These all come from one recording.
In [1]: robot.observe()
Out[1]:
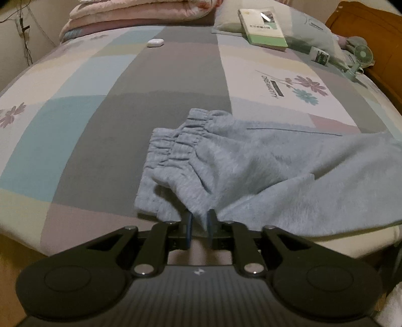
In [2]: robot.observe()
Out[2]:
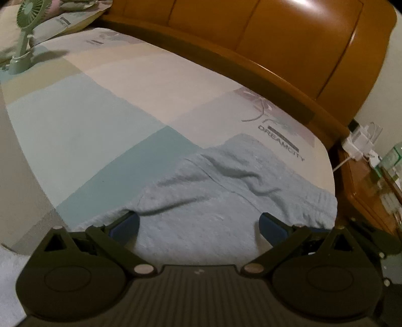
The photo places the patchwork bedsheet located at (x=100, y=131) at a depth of 20cm.
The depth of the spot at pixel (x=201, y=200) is 16cm.
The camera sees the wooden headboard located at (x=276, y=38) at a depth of 37cm.
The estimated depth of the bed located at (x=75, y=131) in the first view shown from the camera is 26cm.
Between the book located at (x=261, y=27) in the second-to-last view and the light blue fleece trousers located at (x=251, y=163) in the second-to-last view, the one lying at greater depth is the book.
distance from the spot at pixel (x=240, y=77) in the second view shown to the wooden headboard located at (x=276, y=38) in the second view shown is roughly 16cm
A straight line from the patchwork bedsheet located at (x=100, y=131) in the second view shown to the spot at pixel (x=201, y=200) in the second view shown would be 15cm long.
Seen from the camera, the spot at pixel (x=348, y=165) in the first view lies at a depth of 24cm.
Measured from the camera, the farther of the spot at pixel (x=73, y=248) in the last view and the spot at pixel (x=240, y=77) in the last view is the spot at pixel (x=240, y=77) in the last view.
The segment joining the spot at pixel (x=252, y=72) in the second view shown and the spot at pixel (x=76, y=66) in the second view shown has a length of 43cm.
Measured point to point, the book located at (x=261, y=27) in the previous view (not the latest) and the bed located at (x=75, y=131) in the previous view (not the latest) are 78cm apart.
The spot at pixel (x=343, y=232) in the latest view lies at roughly 7cm from the camera.
